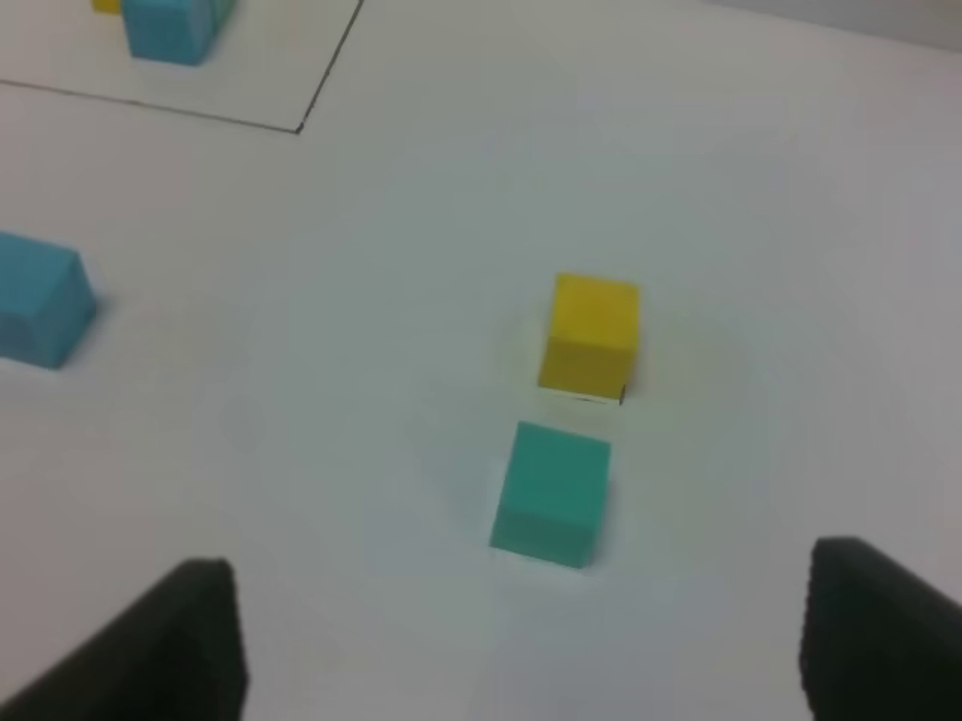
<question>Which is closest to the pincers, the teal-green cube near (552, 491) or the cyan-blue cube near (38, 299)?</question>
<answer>the teal-green cube</answer>
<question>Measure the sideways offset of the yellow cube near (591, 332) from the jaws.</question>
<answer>right 48 mm</answer>
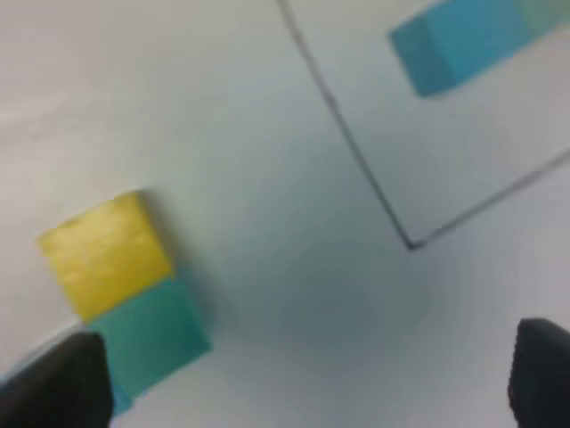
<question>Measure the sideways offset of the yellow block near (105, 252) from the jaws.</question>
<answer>left 80 mm</answer>
